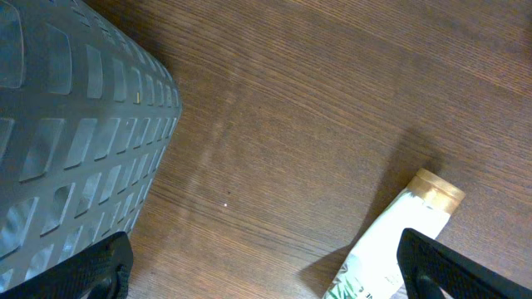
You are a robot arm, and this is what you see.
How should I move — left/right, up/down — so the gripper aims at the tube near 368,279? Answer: 110mm to the right, then 181mm down.
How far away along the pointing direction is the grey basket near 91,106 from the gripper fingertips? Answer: 51mm.
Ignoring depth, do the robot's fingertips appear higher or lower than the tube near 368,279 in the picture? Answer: Higher.
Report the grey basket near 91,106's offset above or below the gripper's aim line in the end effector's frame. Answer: 35mm up.
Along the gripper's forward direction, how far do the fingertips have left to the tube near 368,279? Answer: 128mm.
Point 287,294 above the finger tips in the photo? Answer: No.
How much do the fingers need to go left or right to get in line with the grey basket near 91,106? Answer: 82mm to the left.
